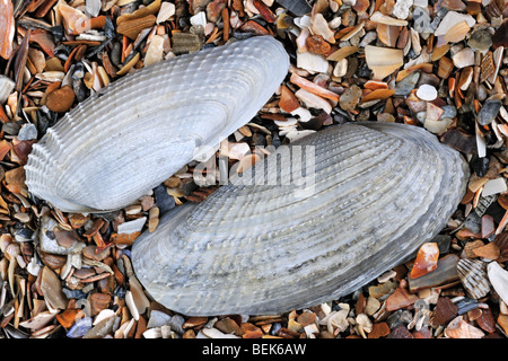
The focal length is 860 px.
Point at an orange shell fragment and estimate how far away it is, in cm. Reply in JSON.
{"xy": [426, 260], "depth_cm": 16.0}
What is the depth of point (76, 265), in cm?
16.1
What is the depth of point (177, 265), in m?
0.158
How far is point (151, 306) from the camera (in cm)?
16.3
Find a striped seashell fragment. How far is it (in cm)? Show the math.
Pixel: (304, 223)
Opposite edges: (143, 284), (464, 163)
Span in the image = √((464 − 143)² + (284 − 163)²) = 343 px
Physical span ≈ 6.3 cm
Distance from the camera = focal length × physical span ÷ span in the image = 860 × 6.3 ÷ 343 = 15.8 cm
